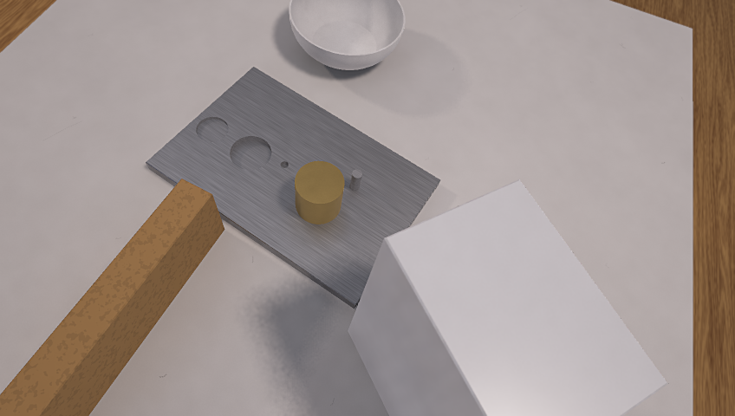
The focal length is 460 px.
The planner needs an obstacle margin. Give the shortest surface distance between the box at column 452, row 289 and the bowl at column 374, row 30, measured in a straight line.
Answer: 0.21 m
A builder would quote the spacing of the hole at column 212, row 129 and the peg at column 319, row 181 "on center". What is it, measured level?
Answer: 0.11 m
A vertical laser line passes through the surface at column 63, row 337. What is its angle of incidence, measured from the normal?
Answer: 0°
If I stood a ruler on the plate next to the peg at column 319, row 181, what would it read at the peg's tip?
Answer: 0.03 m
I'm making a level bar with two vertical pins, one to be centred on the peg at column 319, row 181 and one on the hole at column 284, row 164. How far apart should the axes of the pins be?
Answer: 0.05 m
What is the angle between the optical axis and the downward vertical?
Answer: 28°
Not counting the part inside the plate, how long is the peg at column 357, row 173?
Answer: 0.02 m
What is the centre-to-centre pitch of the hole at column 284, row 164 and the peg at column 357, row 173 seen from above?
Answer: 0.06 m
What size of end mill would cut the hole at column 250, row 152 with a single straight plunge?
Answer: 0.03 m
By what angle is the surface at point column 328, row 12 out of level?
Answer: 43°
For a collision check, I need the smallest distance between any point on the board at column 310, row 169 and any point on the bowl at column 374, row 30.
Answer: 0.04 m
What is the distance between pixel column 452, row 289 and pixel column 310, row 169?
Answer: 0.19 m
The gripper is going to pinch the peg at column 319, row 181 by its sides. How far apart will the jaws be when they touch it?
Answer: 0.04 m
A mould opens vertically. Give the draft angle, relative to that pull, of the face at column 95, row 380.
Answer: 0°
